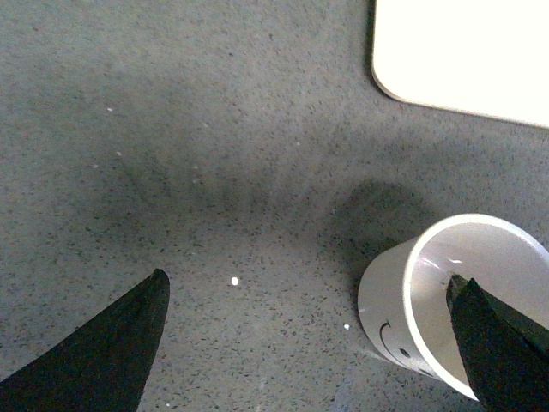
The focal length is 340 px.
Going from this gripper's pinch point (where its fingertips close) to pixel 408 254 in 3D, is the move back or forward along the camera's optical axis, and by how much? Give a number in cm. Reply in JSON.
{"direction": "forward", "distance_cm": 7.2}

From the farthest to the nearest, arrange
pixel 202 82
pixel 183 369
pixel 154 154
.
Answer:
pixel 202 82 → pixel 154 154 → pixel 183 369

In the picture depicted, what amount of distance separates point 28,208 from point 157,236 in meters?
0.094

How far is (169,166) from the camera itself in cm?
26.2

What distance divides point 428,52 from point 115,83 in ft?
0.948

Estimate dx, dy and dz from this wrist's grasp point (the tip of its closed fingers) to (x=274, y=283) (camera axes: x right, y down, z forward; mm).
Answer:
(-8, 30, 139)

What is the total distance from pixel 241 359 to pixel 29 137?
228 mm

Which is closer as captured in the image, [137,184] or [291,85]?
[137,184]

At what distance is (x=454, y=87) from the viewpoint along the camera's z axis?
317 mm

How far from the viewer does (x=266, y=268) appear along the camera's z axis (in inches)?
9.60

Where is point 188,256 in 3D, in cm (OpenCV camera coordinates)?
(-6.0, 3.2, 24.1)

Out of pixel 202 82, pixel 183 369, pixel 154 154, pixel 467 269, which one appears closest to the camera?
pixel 183 369

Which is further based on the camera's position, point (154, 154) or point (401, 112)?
point (401, 112)

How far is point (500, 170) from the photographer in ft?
0.965

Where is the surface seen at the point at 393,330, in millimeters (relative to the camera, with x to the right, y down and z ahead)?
(64, 63, 182)

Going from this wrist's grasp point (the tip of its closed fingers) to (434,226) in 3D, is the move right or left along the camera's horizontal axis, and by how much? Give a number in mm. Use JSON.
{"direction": "right", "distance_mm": 74}

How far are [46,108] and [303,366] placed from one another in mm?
275

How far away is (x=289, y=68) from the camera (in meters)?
0.306

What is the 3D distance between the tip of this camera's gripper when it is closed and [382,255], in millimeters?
145

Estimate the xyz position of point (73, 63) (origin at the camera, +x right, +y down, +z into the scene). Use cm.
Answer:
(-16.9, -12.5, 28.6)

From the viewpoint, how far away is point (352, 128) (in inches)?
11.46

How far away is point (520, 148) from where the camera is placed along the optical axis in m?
0.304

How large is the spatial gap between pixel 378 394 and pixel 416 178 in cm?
16.6

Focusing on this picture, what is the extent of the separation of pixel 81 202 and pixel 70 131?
0.062m

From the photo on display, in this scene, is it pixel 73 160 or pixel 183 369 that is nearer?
pixel 183 369

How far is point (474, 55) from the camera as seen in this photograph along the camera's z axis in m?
0.334

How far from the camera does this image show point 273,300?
237 millimetres
